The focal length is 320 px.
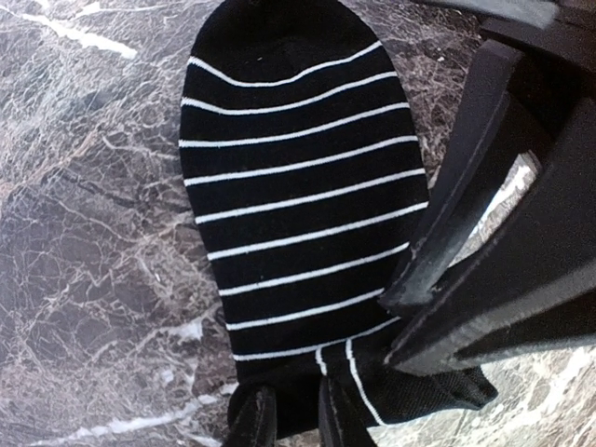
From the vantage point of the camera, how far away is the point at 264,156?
0.322 ft

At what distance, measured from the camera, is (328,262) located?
3.86 inches

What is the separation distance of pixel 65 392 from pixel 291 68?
0.146 meters

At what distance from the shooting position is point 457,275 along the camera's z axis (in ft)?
0.177

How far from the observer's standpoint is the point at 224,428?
0.096 meters

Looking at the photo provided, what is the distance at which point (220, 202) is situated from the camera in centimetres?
9.6

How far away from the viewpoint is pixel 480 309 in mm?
47

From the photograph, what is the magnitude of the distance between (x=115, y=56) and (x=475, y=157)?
0.408 ft

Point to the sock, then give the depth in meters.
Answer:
[298,186], 0.099 meters

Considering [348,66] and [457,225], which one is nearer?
[457,225]

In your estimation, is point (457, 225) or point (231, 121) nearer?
point (457, 225)

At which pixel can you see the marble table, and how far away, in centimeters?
(83, 233), 9.5 centimeters

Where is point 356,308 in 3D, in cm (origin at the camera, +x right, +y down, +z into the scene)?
(2.1, 2.7, 9.8)

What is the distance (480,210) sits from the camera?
0.071 metres

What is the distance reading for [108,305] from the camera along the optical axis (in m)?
0.095

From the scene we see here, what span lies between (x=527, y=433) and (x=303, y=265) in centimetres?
14.7

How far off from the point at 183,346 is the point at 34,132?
101 millimetres

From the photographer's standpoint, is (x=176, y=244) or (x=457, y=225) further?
(x=176, y=244)

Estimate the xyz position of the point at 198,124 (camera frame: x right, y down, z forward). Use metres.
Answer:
(-0.028, -0.031, 0.093)
